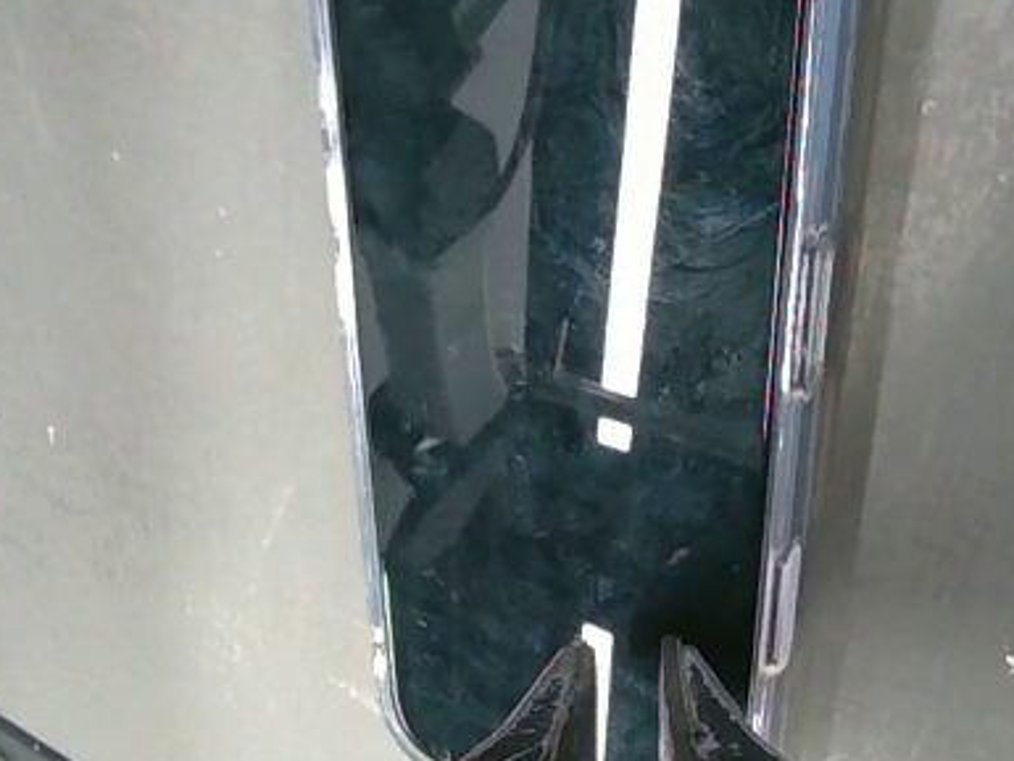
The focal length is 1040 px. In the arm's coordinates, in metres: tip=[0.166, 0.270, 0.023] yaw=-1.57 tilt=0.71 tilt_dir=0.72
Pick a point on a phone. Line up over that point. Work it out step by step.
Phone: at (586, 117)
Going straight down, the gripper lands at: (648, 654)
Gap right in the image ≈ -0.006 m
Gap up in the image ≈ 0.074 m
Image right, in the arm's axes = (cos(yaw), sin(yaw)) = (cos(-1.57), sin(-1.57)) = (0.001, -1.000)
Image up, in the arm's axes = (-sin(yaw), cos(yaw)) = (1.000, 0.001)
Move = gap right * image right + gap up * image up = -0.006 * (0.001, -1.000) + 0.074 * (1.000, 0.001) = (0.074, 0.006) m
Goal = tip + move = (0.166, 0.270) + (0.074, 0.006) = (0.240, 0.276) m
Length of the move = sqrt(0.074^2 + 0.006^2) = 0.074 m
Lined up before moving (within 0.02 m)? 0.074 >= 0.02, so no
